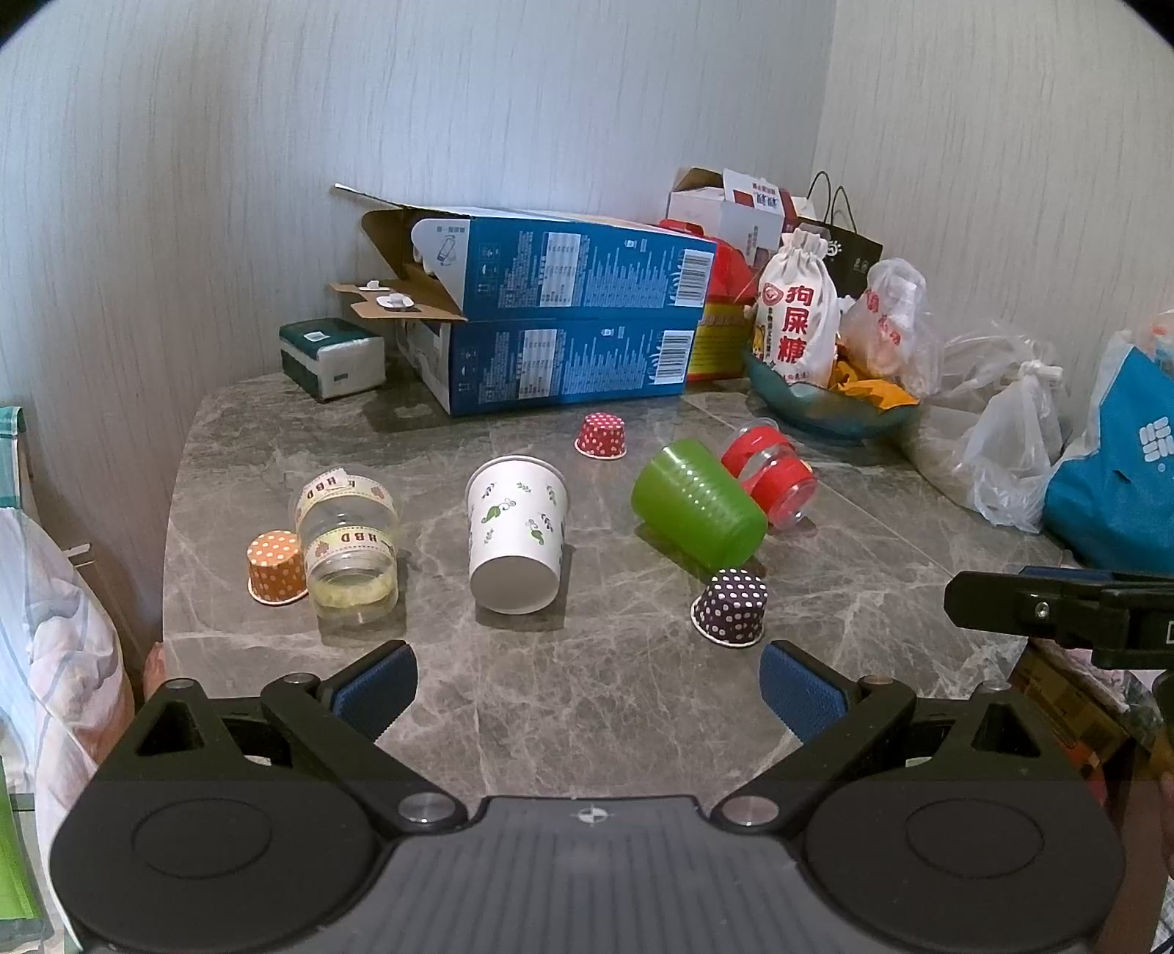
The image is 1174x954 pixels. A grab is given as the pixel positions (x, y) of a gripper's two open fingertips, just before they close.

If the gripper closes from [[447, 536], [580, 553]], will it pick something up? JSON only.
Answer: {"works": true}

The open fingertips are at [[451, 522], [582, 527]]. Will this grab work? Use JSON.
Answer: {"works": true}

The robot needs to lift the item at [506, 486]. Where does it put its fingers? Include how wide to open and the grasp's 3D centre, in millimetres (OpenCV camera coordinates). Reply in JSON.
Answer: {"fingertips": [[451, 531], [579, 539]], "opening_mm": 78, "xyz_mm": [-43, 8, 328]}

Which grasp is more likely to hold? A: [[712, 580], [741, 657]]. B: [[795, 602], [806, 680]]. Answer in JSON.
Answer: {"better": "A", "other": "misses"}

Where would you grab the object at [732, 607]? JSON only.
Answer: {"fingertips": [[682, 599], [776, 636]]}

